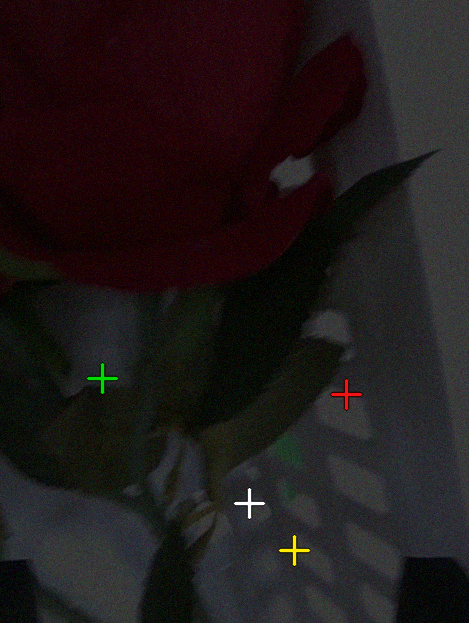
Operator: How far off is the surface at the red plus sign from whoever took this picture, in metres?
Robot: 0.170
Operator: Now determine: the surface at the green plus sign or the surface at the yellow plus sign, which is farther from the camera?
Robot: surface at the yellow plus sign
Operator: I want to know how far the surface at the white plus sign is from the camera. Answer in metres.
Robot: 0.232
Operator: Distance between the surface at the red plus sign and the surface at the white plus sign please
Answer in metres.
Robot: 0.086
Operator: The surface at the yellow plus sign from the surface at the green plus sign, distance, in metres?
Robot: 0.106
